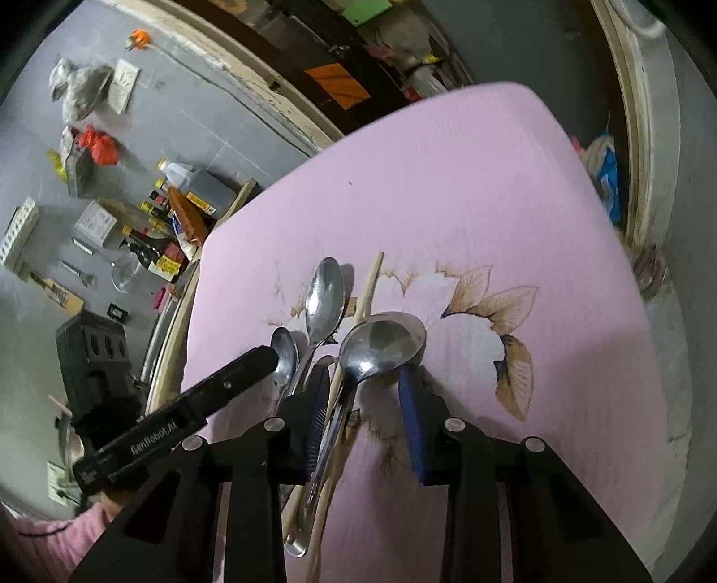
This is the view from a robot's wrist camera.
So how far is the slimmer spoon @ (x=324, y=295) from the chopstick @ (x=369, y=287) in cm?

3.0cm

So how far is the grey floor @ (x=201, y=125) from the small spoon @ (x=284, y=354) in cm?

65.1cm

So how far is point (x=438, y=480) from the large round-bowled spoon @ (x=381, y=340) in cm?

7.8cm

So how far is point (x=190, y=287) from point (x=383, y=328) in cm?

57.2cm

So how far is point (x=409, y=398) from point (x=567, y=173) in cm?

13.3cm

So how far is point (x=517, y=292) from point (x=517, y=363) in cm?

3.0cm

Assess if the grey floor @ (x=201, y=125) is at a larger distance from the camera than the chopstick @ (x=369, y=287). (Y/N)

Y

